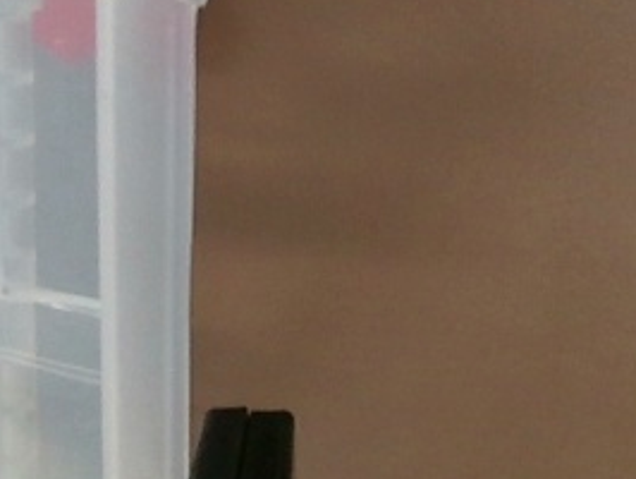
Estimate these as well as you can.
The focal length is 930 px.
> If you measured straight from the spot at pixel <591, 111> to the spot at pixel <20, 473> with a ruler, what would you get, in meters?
~0.191 m
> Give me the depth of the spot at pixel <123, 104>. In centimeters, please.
~17.5 cm
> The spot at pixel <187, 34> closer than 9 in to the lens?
yes
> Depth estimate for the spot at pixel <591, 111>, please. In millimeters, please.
~281 mm
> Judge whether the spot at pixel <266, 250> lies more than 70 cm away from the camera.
no
